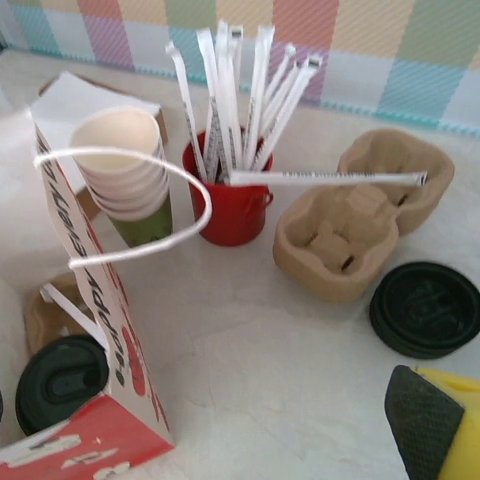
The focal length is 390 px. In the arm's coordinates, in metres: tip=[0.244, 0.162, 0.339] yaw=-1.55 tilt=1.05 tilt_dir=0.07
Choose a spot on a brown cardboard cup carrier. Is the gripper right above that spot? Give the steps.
Brown cardboard cup carrier: at (338, 234)
Spot straight below the gripper: (223, 475)
Gap right in the picture ~ 0.140 m
Gap up in the picture ~ 0.226 m
Picture right, in the arm's axes = (cos(yaw), sin(yaw)) = (cos(-1.55), sin(-1.55)) = (0.021, -1.000)
Picture up, in the arm's axes = (-sin(yaw), cos(yaw)) = (1.000, 0.021)
Move = gap right * picture right + gap up * picture up = 0.140 * (0.021, -1.000) + 0.226 * (1.000, 0.021) = (0.229, -0.135) m
Goal = tip + move = (0.244, 0.162) + (0.229, -0.135) = (0.473, 0.027) m
Length of the move = sqrt(0.229**2 + (-0.135)**2) = 0.266 m
Lined up (within 0.02 m)? 0.266 >= 0.02, so no
